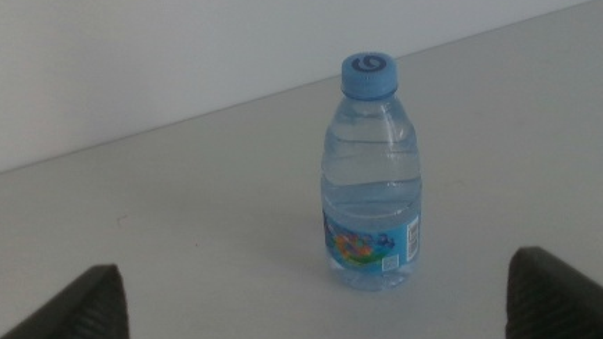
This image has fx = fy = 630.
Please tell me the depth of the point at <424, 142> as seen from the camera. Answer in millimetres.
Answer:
Approx. 579 mm
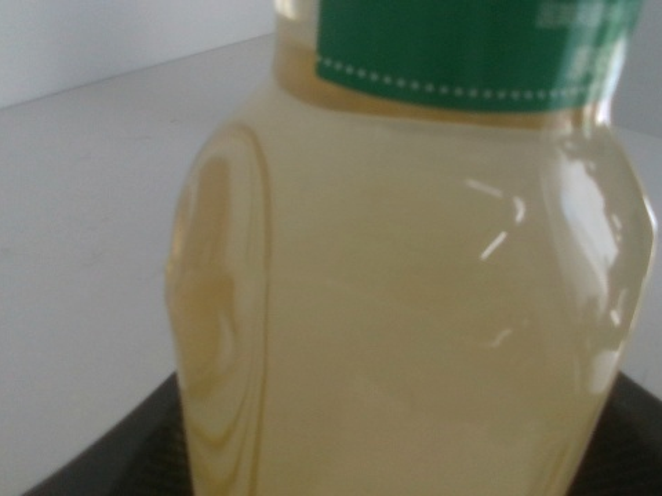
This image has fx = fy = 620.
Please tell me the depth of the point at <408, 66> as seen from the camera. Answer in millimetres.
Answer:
Approx. 417 mm
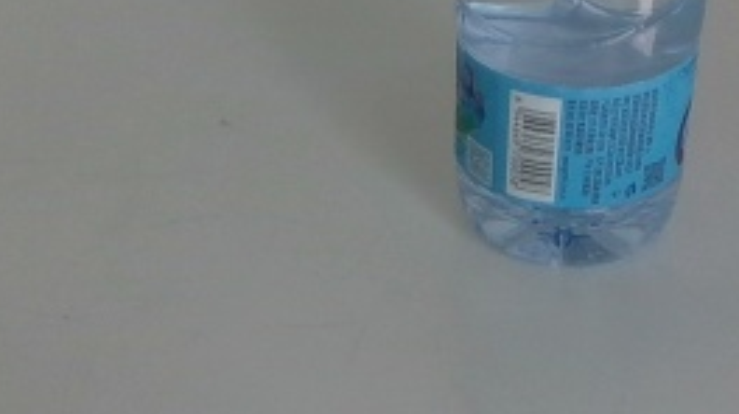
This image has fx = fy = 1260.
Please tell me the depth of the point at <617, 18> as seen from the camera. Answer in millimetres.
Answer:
Approx. 320 mm
